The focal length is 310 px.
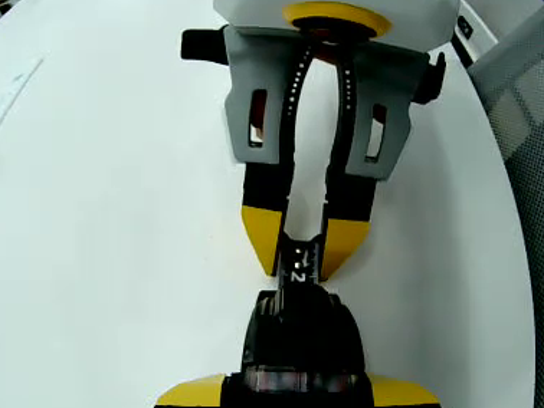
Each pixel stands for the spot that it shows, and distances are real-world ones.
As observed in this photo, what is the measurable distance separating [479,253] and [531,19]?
27.0 cm

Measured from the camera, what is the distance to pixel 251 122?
0.14 metres

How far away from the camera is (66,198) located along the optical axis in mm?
216

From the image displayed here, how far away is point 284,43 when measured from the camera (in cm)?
12.1

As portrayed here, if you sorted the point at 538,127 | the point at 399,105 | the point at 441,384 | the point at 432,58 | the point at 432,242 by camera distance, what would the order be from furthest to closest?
the point at 432,58
the point at 538,127
the point at 432,242
the point at 441,384
the point at 399,105

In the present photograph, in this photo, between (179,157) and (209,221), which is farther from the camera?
(179,157)

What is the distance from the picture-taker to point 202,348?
0.17m

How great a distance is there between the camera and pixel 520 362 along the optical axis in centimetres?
14.3

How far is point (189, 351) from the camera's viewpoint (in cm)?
16.4

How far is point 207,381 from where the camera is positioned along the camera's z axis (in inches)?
3.65

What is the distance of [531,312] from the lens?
15.9cm

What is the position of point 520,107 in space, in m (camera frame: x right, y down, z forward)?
(0.262, -0.115, 0.239)

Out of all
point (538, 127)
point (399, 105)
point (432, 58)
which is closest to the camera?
point (399, 105)

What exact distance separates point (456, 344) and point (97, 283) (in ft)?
0.81

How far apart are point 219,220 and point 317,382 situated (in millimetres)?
137

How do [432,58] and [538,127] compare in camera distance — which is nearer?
[538,127]

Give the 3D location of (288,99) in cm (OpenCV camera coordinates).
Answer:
(0.7, -4.7, 13.3)

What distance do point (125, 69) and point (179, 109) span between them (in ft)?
0.36

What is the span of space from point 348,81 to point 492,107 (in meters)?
0.28

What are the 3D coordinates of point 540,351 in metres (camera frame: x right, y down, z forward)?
(0.224, 0.121, 0.160)

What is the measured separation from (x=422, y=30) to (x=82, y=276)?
23.4cm

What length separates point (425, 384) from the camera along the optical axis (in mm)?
147

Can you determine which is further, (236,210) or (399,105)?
(236,210)
